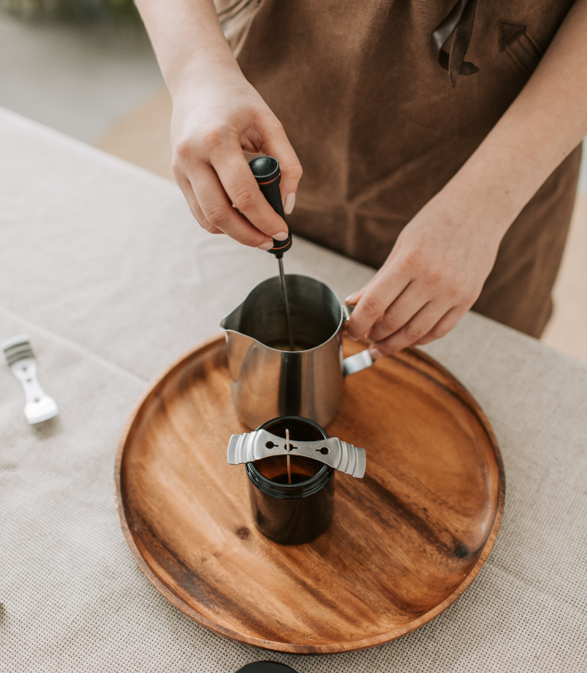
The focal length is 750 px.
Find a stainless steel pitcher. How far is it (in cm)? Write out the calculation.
Location: (283, 367)
Edges: (283, 415), (296, 276)
Size in the image = √((296 − 283)² + (415 − 276)²) = 140 px
Actual size ≈ 11.8 cm
Depth = focal length × actual size ÷ size in the image = 750 × 11.8 ÷ 140 = 63.2 cm
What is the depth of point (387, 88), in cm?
73.0
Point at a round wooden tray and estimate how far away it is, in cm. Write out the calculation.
Location: (367, 535)
Edges: (118, 511), (502, 505)
Size in the image = √((502 − 118)² + (511 − 505)²) = 384 px
Actual size ≈ 32.3 cm
Depth = focal length × actual size ÷ size in the image = 750 × 32.3 ÷ 384 = 63.1 cm
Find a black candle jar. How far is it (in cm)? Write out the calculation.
Location: (295, 497)
Edges: (291, 416), (291, 544)
Size in the image = 544 − 416 = 128 px
Actual size ≈ 10.0 cm
Depth = focal length × actual size ÷ size in the image = 750 × 10.0 ÷ 128 = 58.6 cm
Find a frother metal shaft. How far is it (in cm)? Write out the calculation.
Location: (286, 304)
Edges: (279, 257), (292, 350)
Size in the image = √((292 − 279)² + (350 − 257)²) = 94 px
Actual size ≈ 7.9 cm
Depth = focal length × actual size ÷ size in the image = 750 × 7.9 ÷ 94 = 63.0 cm
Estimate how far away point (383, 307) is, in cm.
63.8
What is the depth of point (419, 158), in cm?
78.5
